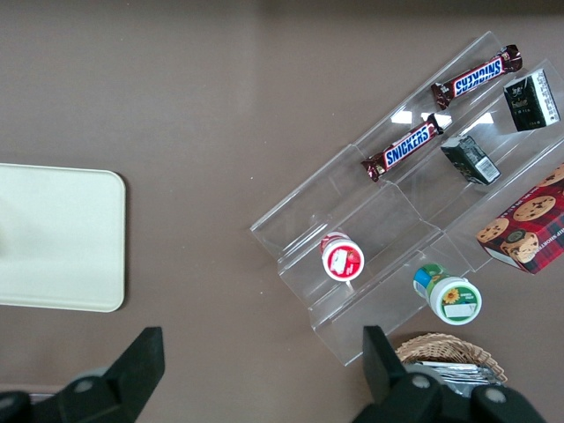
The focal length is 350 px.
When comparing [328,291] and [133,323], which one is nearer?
[328,291]

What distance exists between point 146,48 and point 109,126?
0.479 feet

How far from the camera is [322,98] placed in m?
0.584

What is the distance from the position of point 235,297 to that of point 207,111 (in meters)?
0.330

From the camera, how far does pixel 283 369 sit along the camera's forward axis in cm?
64.6

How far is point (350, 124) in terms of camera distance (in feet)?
1.928

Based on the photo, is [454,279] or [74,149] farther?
[74,149]

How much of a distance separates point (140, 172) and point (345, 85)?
0.380m

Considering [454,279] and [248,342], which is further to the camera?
[248,342]

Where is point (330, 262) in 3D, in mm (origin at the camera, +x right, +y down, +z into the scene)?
(52, 63, 415)

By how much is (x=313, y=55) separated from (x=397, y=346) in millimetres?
522

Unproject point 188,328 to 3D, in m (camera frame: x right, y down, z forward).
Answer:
(-0.182, 0.219, 0.643)

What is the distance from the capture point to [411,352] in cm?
59.4

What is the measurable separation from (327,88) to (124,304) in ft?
1.728

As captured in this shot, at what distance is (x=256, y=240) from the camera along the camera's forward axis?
0.617m

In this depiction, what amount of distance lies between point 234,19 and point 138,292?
19.66 inches

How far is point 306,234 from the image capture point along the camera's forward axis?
0.608m

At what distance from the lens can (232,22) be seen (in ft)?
1.880

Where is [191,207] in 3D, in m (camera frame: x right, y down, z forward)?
(-0.168, -0.002, 0.614)

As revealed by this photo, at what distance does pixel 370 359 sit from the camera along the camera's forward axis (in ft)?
0.413

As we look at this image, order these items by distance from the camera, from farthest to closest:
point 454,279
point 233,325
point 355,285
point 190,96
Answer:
point 233,325
point 190,96
point 355,285
point 454,279

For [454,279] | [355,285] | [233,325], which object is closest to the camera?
[454,279]

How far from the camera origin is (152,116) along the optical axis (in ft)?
1.963
